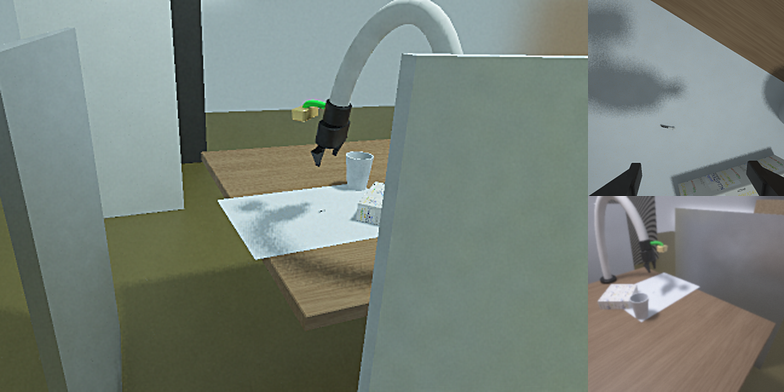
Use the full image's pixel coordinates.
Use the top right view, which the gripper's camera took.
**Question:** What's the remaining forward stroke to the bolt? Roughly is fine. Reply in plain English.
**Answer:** The approach depth from the fingertips to the bolt is about 116 millimetres.

